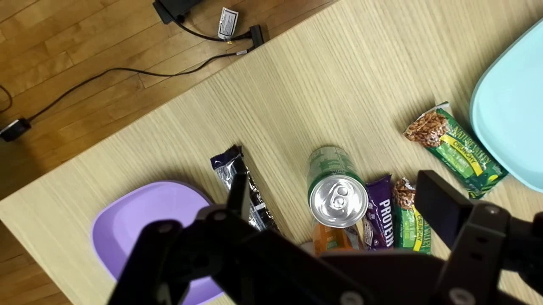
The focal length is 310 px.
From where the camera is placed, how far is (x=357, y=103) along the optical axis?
36.4cm

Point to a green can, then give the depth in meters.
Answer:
[339,201], 0.289 meters

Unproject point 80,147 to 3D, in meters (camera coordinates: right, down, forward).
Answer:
(-0.765, -0.007, 1.222)

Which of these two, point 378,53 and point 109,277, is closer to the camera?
point 378,53

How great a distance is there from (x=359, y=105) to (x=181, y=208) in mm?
267

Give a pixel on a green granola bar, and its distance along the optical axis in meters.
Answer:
[411,225], 0.374 meters

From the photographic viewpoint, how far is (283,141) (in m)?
0.384

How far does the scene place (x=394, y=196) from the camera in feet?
1.238

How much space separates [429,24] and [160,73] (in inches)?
38.29

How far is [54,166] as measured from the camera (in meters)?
1.256

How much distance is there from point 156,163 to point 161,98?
800 millimetres

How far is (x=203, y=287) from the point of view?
0.446m

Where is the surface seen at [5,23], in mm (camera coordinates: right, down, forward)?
(-959, -447, 1104)

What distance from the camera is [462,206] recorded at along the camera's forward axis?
0.392ft

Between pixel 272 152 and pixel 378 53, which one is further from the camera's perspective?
pixel 272 152

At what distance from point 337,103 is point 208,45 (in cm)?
81.6

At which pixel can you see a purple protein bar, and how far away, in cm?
(380,214), 37.1 cm

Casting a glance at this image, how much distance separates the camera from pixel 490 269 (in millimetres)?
76

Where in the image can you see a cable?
(129, 69)

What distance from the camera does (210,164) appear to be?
40.0cm

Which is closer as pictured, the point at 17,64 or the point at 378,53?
the point at 378,53
